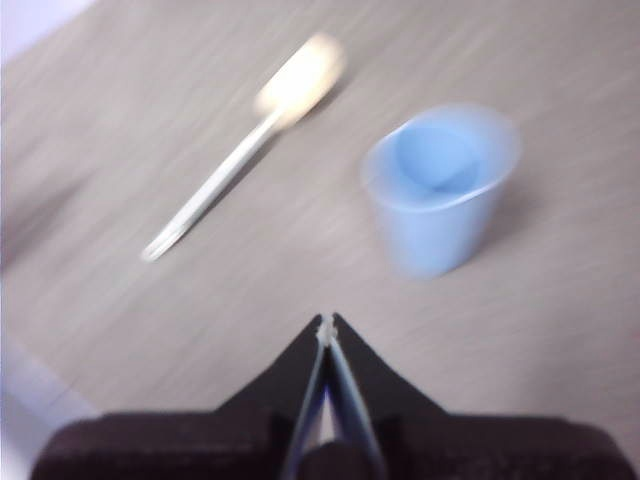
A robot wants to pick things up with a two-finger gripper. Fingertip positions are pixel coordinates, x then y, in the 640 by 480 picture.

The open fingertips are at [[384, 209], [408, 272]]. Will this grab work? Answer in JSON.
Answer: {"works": false, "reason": "finger_hits_object"}

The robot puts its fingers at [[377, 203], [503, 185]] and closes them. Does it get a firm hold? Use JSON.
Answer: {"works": true}

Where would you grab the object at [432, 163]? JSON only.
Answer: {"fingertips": [[371, 187], [501, 188]]}

